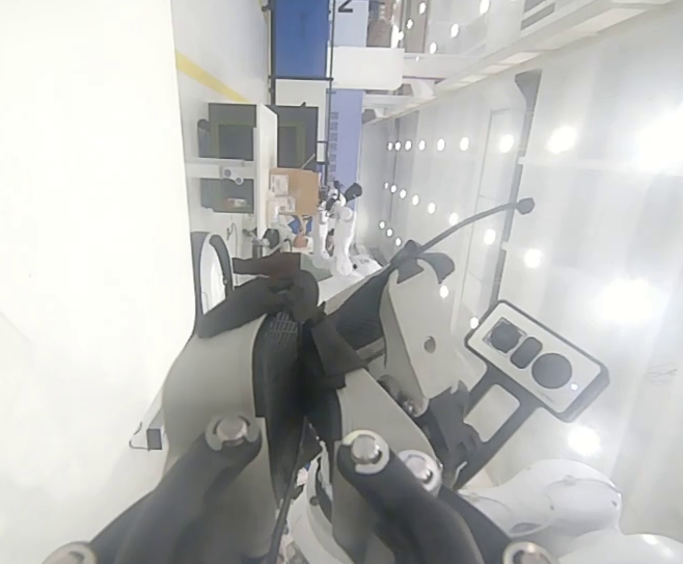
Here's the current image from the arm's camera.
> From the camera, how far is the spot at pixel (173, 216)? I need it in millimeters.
The spot at pixel (173, 216) sits about 674 millimeters away.
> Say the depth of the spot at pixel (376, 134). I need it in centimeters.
About 696.5 centimeters.
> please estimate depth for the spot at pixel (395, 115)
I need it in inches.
273.1 inches.
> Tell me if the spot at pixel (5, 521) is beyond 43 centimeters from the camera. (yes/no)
no
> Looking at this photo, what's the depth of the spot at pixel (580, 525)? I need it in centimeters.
Around 52.8 centimeters.
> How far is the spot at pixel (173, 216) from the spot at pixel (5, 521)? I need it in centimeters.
47.0 centimeters or so.
